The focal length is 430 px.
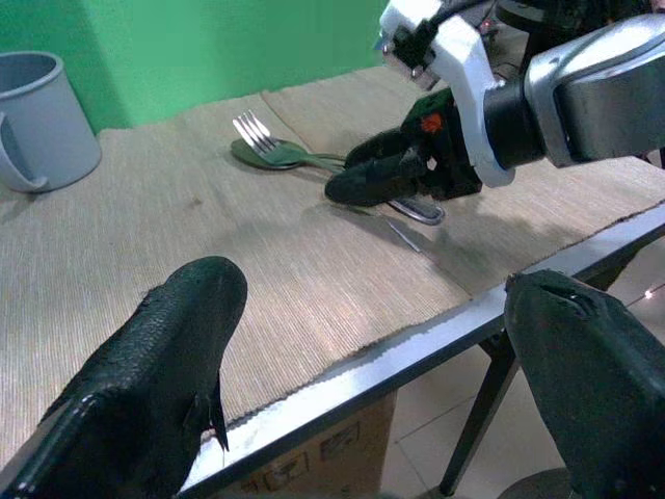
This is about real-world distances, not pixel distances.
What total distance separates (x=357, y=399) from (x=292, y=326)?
5.3cm

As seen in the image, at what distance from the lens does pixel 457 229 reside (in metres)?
0.283

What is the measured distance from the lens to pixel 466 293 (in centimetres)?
24.3

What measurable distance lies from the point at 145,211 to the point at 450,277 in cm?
22.0

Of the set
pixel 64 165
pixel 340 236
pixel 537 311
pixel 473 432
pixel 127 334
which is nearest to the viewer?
pixel 127 334

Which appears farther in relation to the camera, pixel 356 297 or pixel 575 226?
pixel 575 226

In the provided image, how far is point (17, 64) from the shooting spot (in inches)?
12.79

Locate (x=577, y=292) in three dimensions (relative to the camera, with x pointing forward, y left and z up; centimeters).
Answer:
(8.2, -4.7, -0.8)

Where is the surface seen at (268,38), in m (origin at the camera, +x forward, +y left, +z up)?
(0.422, 0.068, 0.214)

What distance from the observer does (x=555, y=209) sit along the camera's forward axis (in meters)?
0.297

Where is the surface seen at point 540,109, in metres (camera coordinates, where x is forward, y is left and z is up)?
(0.198, -0.097, 0.067)

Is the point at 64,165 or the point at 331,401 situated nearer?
the point at 331,401

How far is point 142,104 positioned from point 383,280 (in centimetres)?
30.3

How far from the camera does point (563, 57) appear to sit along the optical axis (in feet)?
0.628

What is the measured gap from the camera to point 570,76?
0.185 metres

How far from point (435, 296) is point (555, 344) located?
16.1 cm

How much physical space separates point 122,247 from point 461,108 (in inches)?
9.00

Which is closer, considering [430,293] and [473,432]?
[430,293]

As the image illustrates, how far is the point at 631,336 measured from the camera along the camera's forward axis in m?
0.068

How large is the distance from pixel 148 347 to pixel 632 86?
0.672 feet

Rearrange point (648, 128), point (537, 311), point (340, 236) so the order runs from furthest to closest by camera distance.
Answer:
point (340, 236) → point (648, 128) → point (537, 311)

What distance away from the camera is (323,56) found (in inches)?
18.28

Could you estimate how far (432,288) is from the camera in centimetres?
24.6
